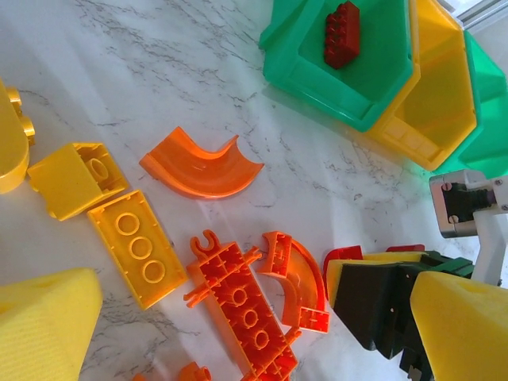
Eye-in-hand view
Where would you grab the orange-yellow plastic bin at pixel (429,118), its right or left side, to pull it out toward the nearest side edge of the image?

Right

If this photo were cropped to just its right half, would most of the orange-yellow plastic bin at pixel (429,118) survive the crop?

Yes

